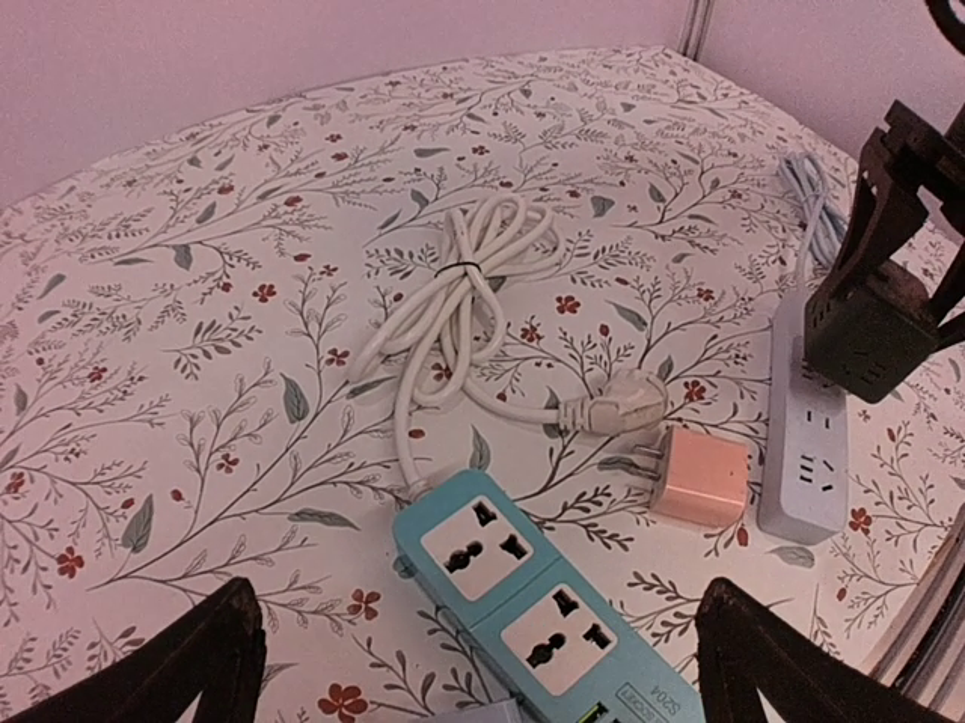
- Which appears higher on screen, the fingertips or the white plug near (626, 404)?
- The white plug near (626, 404)
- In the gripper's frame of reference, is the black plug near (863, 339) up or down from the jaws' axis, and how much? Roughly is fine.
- Up: 1 centimetre
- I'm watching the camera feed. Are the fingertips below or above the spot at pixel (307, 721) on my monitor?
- Above
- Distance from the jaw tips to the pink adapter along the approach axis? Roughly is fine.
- 11 centimetres
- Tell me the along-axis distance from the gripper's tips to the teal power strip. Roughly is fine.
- 6 centimetres
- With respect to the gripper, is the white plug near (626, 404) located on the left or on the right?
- Right
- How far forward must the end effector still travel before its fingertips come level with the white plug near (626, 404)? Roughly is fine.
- 15 centimetres
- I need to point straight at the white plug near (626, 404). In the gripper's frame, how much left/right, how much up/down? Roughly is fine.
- Right: 7 centimetres and down: 4 centimetres
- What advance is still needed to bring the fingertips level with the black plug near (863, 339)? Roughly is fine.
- 12 centimetres
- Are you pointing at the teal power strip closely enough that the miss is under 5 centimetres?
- Nope
